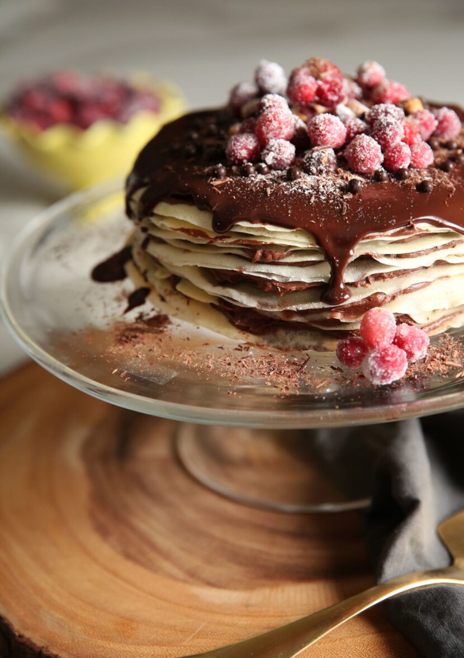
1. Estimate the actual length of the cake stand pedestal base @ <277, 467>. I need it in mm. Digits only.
103
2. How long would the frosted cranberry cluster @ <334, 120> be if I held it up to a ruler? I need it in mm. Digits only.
109
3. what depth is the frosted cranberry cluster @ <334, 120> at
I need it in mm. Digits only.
530
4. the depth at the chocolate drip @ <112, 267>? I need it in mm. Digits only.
618
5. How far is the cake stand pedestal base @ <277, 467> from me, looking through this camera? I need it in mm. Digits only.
610
